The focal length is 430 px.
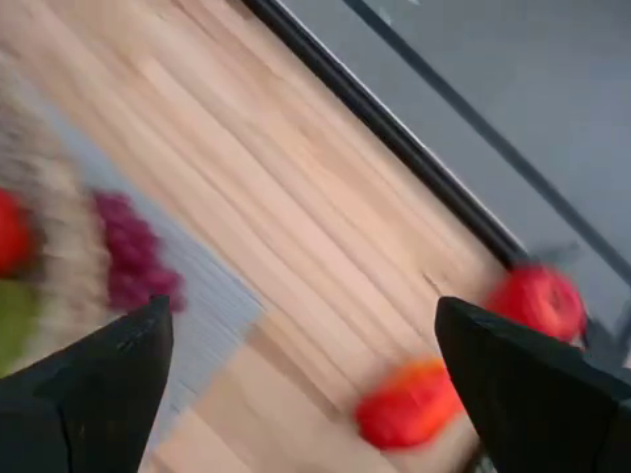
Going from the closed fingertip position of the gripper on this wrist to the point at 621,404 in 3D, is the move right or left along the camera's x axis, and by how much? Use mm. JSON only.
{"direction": "right", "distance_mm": 42}

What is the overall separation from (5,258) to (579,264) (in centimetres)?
181.6

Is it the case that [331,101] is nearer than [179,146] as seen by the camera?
No

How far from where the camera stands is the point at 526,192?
169.5cm

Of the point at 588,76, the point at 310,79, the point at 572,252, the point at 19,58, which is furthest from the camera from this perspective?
the point at 588,76

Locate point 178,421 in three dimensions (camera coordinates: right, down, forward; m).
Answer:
(-0.118, 0.159, 0.356)

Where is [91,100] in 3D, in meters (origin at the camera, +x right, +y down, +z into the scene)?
(-0.229, -0.140, 0.415)

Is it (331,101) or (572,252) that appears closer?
(331,101)

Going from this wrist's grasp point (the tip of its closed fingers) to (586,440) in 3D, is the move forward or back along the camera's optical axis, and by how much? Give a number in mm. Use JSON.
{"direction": "back", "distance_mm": 42}

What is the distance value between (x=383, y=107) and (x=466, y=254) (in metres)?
0.195

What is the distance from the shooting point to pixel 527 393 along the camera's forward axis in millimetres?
79

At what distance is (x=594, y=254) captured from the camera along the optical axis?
170.0cm

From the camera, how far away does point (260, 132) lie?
0.464 meters

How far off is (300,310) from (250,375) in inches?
3.04

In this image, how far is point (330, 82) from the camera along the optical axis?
0.507m

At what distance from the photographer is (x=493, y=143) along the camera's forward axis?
171.9cm

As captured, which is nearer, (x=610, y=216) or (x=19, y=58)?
(x=19, y=58)

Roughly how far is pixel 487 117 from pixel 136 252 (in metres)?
1.692

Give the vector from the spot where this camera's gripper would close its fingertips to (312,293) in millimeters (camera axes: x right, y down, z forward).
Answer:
(-4, 38, 318)

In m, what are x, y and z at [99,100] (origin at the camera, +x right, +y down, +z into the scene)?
(-0.222, -0.140, 0.418)

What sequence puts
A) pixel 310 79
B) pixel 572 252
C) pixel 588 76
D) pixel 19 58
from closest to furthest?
pixel 19 58 → pixel 310 79 → pixel 572 252 → pixel 588 76

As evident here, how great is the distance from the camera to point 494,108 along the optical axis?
1775mm

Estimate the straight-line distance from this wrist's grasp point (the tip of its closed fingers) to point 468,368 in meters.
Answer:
0.038

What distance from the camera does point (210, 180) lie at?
42.9 centimetres

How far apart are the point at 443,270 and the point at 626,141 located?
1.920 m

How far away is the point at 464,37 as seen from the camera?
6.065 ft

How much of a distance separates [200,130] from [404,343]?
305 mm
